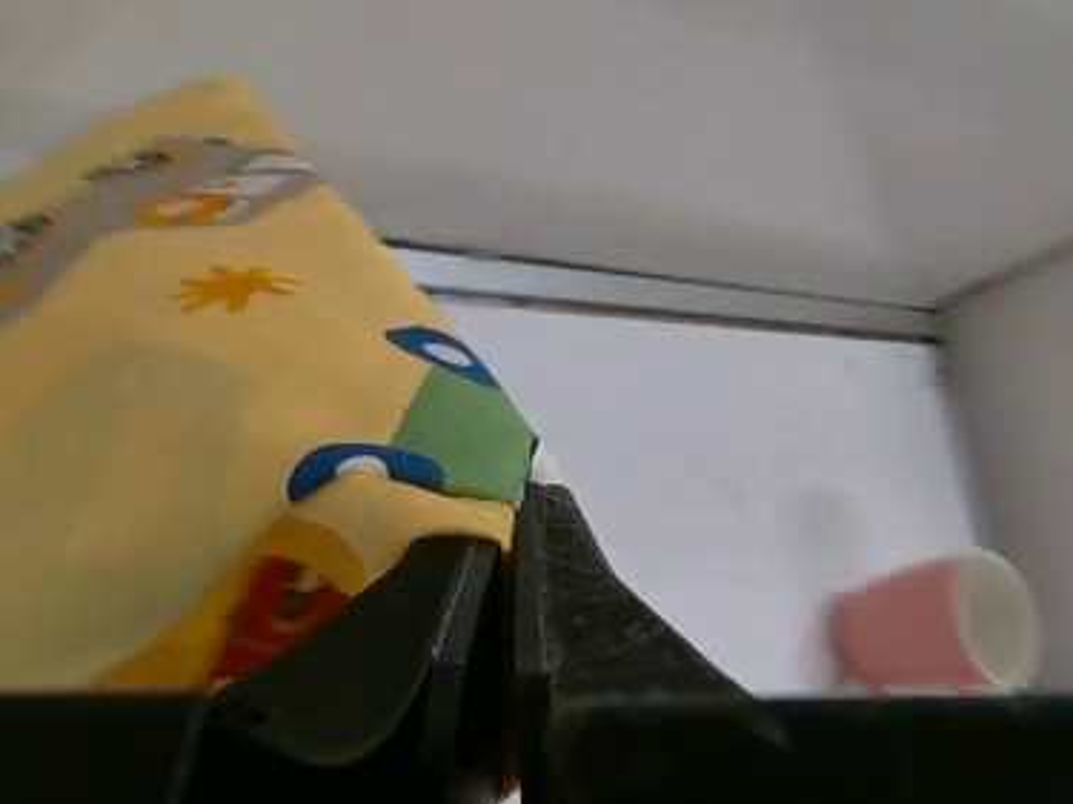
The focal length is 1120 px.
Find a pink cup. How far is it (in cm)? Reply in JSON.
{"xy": [931, 625], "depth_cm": 66.7}
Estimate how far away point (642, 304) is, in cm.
71.6
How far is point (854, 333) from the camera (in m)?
0.851
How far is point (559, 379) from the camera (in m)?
0.649
